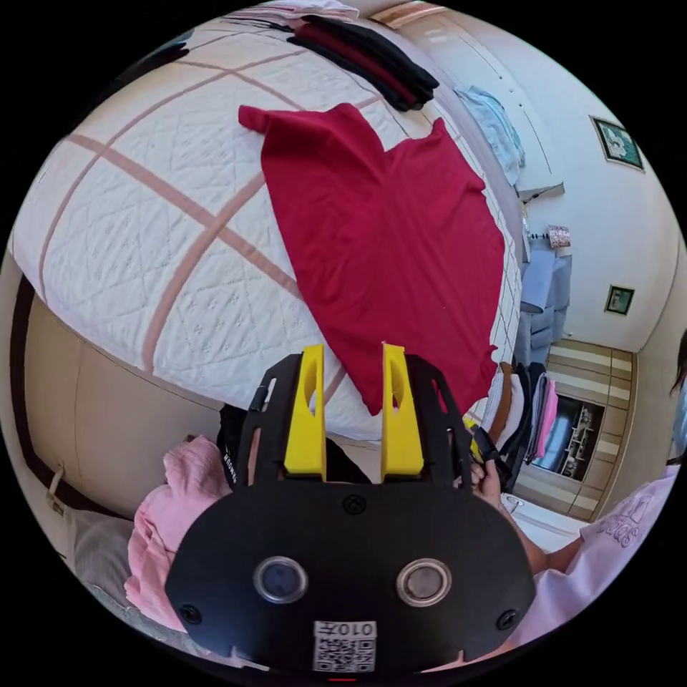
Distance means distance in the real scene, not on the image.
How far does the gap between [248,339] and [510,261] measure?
1454mm

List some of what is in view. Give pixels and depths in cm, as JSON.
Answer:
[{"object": "crimson short-sleeve shirt", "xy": [387, 237], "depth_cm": 33.1}]

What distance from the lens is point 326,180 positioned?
0.828 feet

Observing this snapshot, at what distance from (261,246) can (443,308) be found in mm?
418

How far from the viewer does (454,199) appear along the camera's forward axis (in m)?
0.45

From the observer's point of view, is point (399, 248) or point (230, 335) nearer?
point (230, 335)

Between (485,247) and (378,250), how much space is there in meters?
0.62

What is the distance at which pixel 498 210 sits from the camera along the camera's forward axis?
78.1cm

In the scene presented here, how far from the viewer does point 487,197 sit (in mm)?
678

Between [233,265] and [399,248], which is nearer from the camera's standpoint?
[233,265]

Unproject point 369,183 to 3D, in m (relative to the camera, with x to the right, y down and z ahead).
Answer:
(0.044, -0.307, 0.295)

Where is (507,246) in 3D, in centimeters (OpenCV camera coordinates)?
(98.3, -62.4, 88.2)

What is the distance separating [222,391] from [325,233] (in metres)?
0.28

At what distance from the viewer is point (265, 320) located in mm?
253

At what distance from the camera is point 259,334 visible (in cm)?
25.4

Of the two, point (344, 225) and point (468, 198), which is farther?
point (468, 198)

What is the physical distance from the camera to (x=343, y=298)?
0.989 ft

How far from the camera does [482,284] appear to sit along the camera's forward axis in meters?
0.61
